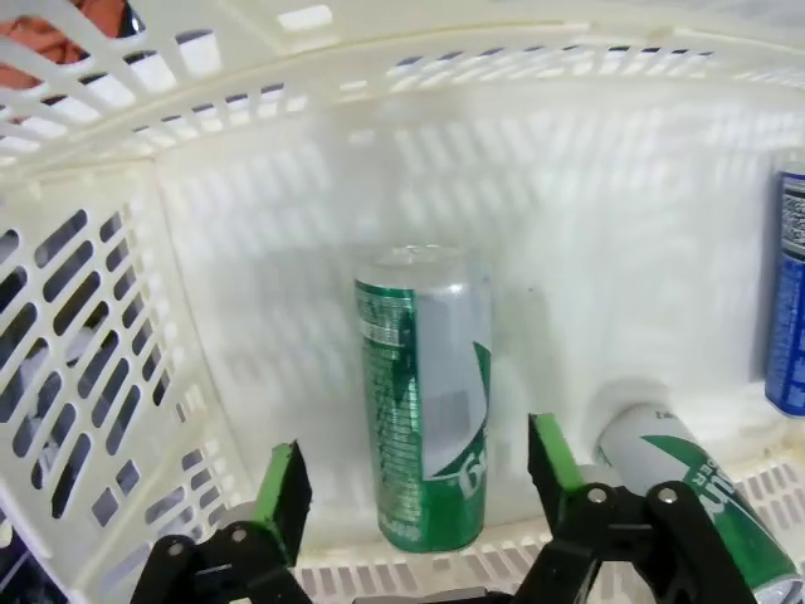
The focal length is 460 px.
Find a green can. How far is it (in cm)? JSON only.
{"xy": [421, 391], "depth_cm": 15.4}
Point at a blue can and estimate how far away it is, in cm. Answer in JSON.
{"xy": [791, 303], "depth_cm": 17.4}
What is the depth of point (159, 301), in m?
0.18
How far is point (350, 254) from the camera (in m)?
0.20
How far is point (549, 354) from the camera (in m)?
0.21
